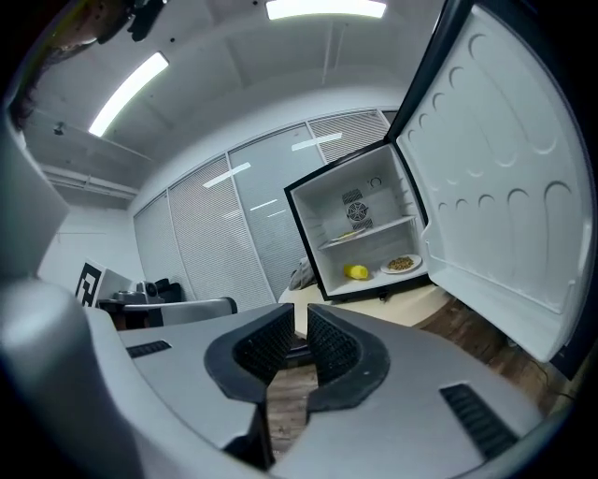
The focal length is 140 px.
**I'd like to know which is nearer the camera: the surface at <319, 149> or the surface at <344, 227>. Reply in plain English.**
That's the surface at <344, 227>.

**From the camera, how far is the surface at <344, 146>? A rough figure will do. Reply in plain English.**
Close to 5 feet.

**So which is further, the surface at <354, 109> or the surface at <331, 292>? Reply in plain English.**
My answer is the surface at <354, 109>.

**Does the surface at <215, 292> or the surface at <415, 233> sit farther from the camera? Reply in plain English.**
The surface at <215, 292> sits farther back.

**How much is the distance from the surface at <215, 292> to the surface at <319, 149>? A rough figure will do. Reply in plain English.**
I'd say 7 feet.

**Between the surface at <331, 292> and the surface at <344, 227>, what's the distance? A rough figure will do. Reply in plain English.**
Estimated: 1 foot.

